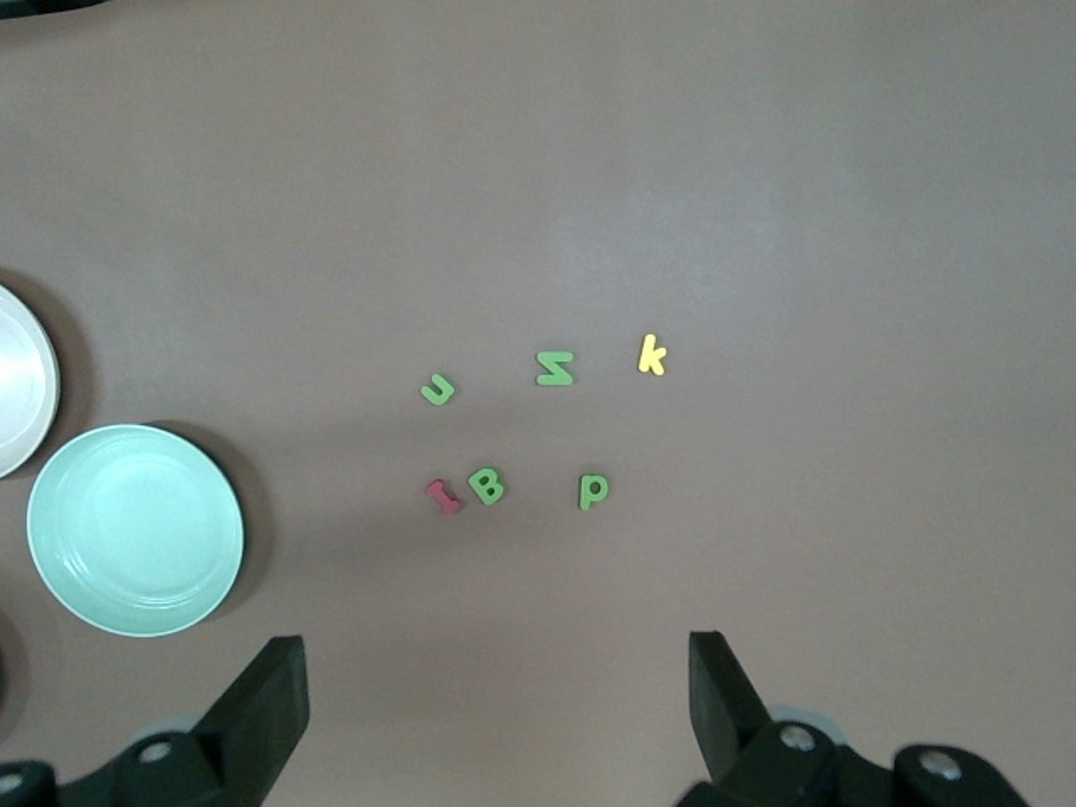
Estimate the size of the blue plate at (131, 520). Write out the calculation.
Real span ≈ 19.6 cm
Opposite edges: (58, 453), (212, 607)
Span in pixels = √((212 - 58)² + (607 - 453)²) = 218 px
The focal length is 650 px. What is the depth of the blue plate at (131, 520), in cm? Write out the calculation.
Distance from the camera = focal length · real span / span in pixels = 650 · 19.6 / 218 = 58.4 cm
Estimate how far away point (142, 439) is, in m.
0.59
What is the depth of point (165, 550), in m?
0.60
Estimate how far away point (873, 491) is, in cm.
58.8
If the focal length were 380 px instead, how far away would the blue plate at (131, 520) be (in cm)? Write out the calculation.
Distance from the camera = focal length · real span / span in pixels = 380 · 19.6 / 218 = 34.2 cm
